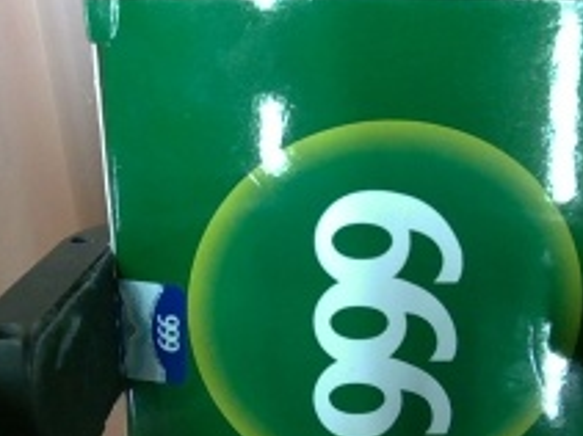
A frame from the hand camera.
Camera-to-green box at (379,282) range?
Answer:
approximately 8.0 cm
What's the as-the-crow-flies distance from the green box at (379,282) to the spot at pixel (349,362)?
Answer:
approximately 1.2 cm
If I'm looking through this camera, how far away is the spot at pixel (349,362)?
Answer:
approximately 8.2 cm
